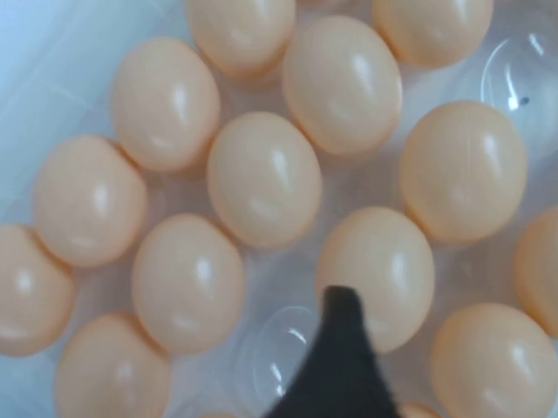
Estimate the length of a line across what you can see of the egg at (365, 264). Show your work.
Physical size: about 4.2 cm
Endpoints: (329, 236), (427, 312)
Size in the image = sqrt((427 - 329)^2 + (312 - 236)^2) = 124 px
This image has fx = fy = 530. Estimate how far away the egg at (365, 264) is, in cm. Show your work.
Depth = focal length * physical size / size in the image = 530 * 4.2 / 124 = 18.0 cm
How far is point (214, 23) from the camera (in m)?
0.189
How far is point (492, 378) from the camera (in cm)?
17.2
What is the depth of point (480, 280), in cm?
21.1
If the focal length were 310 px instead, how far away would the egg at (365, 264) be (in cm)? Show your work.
Depth = focal length * physical size / size in the image = 310 * 4.2 / 124 = 10.5 cm
